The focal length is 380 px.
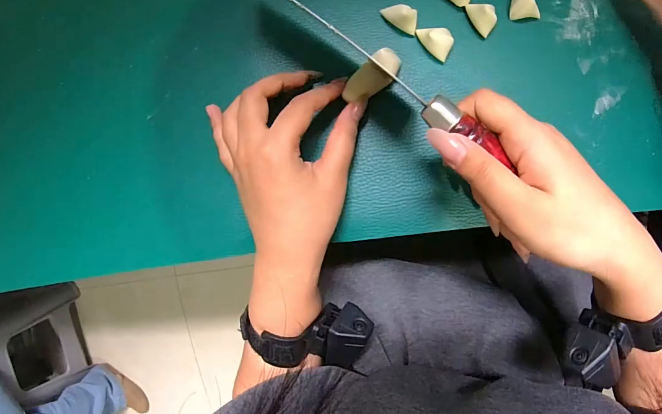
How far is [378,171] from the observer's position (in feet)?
0.956

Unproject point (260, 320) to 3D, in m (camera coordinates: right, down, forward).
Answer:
(-0.055, 0.085, 0.282)

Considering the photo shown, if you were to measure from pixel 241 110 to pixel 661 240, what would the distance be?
0.556 m

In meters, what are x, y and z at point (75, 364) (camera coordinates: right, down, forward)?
(-0.909, 0.496, 1.026)

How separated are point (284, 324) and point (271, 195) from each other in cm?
10.0

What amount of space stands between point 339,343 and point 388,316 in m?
0.081

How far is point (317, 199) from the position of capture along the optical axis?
0.252 metres

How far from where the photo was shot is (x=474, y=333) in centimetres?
29.8

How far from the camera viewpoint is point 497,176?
0.584 ft

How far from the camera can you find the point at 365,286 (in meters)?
0.378

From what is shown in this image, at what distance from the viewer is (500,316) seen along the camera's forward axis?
0.999ft

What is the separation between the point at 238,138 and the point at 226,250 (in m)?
0.096

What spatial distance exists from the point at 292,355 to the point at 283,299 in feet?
0.173

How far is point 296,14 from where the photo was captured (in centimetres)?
29.1

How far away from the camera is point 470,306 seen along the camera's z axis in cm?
31.7

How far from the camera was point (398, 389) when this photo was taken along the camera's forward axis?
0.214 meters

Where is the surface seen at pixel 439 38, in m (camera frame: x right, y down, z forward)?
(0.078, -0.130, 0.262)
